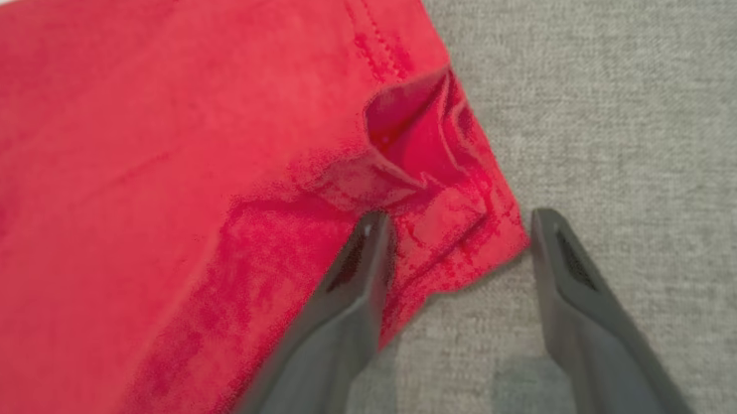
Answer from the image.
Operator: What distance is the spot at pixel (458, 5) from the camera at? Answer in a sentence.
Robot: The camera is 12.6 centimetres from the spot at pixel (458, 5).
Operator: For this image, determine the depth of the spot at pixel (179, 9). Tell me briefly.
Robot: Maybe 14.2 centimetres.
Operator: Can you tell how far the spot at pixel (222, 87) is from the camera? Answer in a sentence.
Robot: It's 13.0 centimetres away.
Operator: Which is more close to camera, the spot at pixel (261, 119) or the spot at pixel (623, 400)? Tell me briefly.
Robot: The spot at pixel (623, 400).
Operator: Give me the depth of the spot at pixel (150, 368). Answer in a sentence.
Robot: The depth is 10.6 centimetres.
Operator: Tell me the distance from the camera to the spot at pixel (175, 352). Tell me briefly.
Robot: Around 10.6 centimetres.
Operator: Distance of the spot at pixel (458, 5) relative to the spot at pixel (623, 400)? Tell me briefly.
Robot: 10.2 centimetres or so.
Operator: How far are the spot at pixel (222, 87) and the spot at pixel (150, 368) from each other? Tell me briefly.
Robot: Close to 6.8 centimetres.
